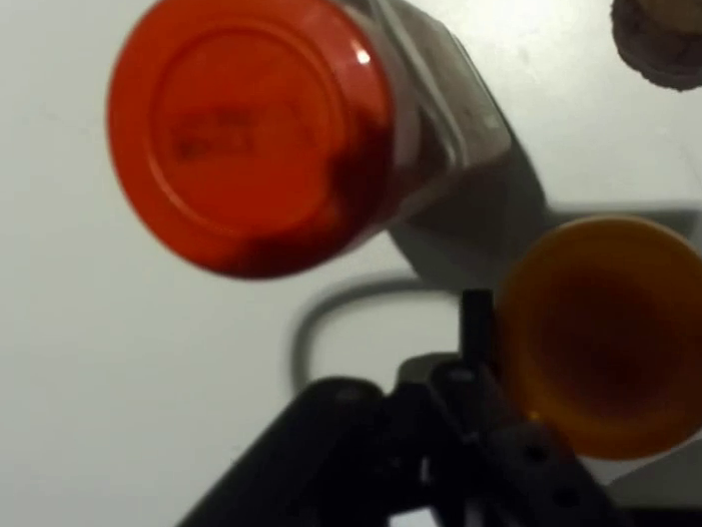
Prompt: What is the Euclidean distance between the red-capped jar seen at (252, 121) and the point at (480, 280) (mm)? No need to be exact.
Response: 119 millimetres

Prompt: Check whether the distance from the camera to the red-capped jar seen at (252, 121) is below 60 millimetres. Answer yes or no.
Response: no

Prompt: Find how much deeper the point at (112, 42) is than the point at (351, 422) in this image. In mm, please. No need to be exact.
Response: 121 millimetres

Prompt: the depth at the point at (148, 43) (mm)? No need to be exact.
Response: 106 millimetres

